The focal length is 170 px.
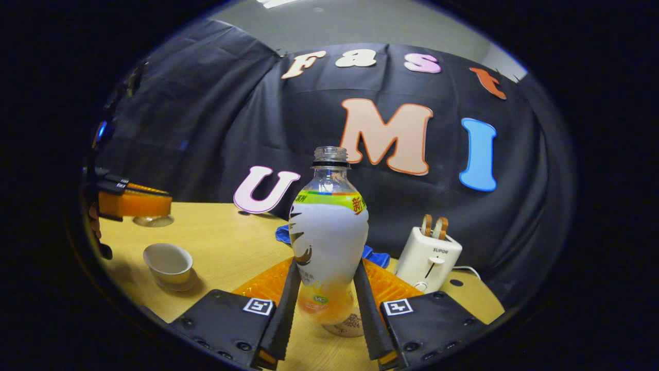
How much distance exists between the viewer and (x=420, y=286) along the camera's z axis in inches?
10.84

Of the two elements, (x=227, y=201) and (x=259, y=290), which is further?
(x=227, y=201)

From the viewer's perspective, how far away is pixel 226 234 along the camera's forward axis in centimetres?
42.0

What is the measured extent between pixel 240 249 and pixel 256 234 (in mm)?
137

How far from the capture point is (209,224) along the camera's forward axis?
0.432 m

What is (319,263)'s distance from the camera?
0.105 meters

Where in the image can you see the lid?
(153, 221)

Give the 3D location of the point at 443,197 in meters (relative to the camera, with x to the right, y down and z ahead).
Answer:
(0.423, 0.034, 0.501)

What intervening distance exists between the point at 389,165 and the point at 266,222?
22.39 inches

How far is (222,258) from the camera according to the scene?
29.2 centimetres

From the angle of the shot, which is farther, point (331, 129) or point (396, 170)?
point (331, 129)

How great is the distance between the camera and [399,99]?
0.549 meters

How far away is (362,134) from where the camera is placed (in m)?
0.606

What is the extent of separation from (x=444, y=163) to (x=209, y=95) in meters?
1.244

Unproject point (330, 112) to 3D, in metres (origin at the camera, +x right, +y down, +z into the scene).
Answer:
(0.007, -0.415, 0.692)

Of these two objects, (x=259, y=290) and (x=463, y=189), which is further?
(x=463, y=189)

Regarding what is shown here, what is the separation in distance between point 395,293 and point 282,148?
912mm

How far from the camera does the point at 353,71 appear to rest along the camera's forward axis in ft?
2.106
